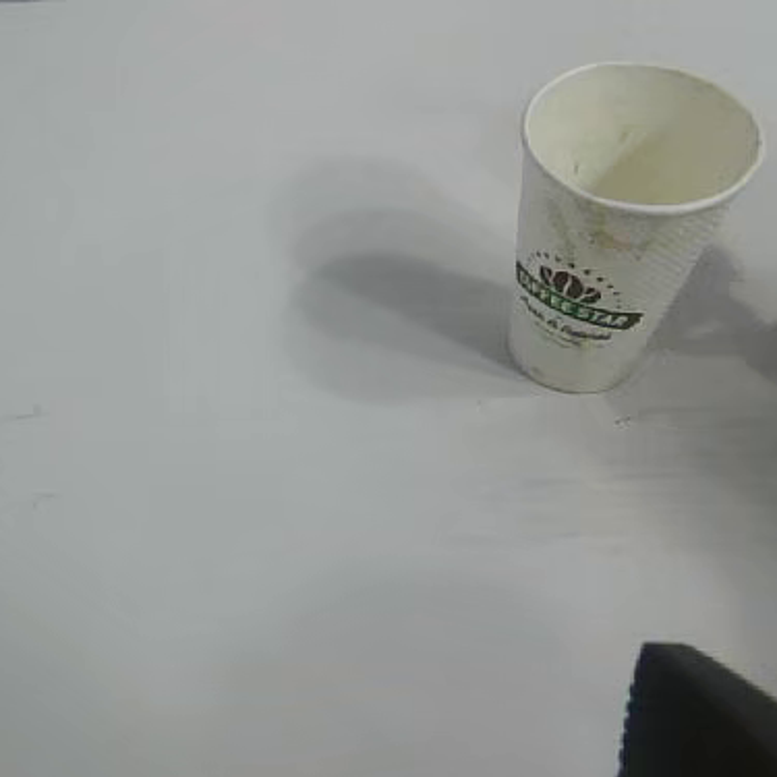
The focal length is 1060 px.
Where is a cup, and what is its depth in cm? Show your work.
Pixel: (643, 154)
Opposite edges: (512, 348), (681, 73)
Size in pixels = √((681 − 512)² + (348 − 73)²) = 323 px
Physical size ≈ 12.6 cm
Depth = focal length × physical size / size in pixels = 1060 × 12.6 / 323 = 41.3 cm
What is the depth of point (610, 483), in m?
0.435
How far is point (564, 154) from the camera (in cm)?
42.9
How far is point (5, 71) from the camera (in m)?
0.607
